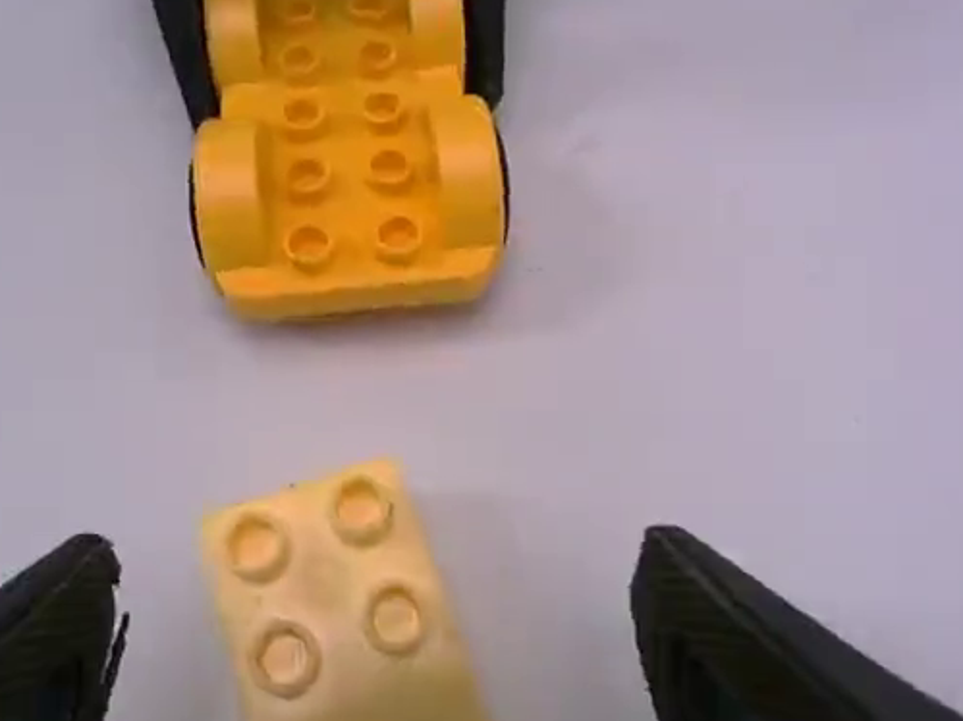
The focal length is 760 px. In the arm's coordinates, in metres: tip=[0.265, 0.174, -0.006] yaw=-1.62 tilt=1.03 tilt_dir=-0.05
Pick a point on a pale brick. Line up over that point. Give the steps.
Pale brick: pixel (344, 633)
Going straight down, the gripper lands at: (381, 597)
Gap right in the picture ~ -0.006 m
Gap up in the picture ~ -0.004 m
Picture right, in the arm's axes = (cos(yaw), sin(yaw)) = (cos(-1.62), sin(-1.62)) = (-0.049, -0.999)
Picture up, in the arm's axes = (-sin(yaw), cos(yaw)) = (0.999, -0.049)
Move = gap right * picture right + gap up * picture up = -0.006 * (-0.049, -0.999) + (-0.004) * (0.999, -0.049) = (-0.004, 0.006) m
Target = tip + move = (0.265, 0.174) + (-0.004, 0.006) = (0.261, 0.180) m
Distance to move = sqrt((-0.004)**2 + 0.006**2) = 0.007 m
Lined up to begin with (within 0.02 m)? 0.007 < 0.02, so yes
